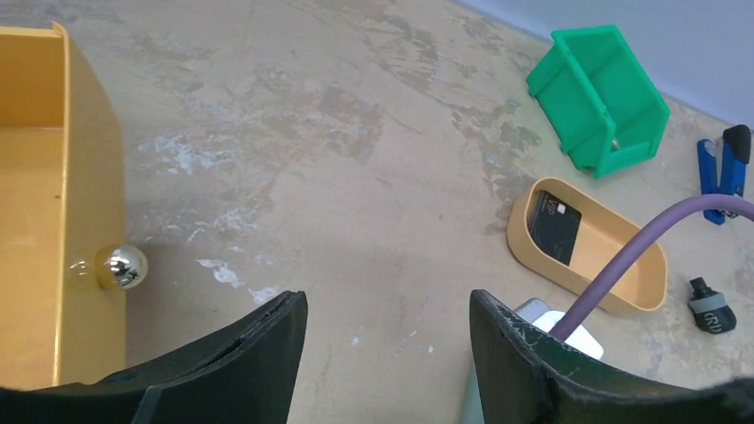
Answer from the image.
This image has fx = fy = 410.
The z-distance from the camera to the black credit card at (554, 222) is 45.2 centimetres.
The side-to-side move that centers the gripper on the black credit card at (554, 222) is 17.0 centimetres to the right.
